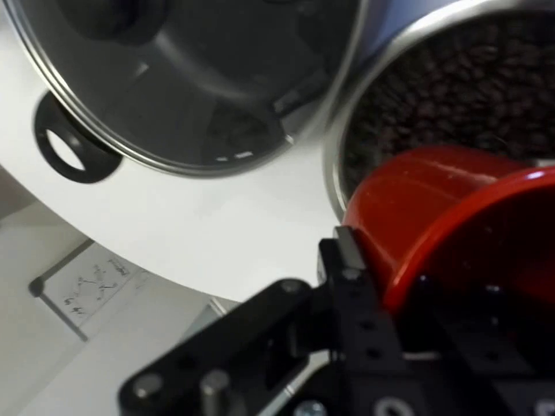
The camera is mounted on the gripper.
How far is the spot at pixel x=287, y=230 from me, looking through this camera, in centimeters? approx. 44.4cm
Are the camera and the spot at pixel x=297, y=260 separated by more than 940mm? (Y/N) N
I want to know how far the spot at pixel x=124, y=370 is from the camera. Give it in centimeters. approx. 120.7cm
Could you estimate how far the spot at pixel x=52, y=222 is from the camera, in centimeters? approx. 132.9cm
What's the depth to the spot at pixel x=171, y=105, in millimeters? approx. 347mm
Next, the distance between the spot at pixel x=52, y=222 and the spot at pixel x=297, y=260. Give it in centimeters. approx. 113.4cm
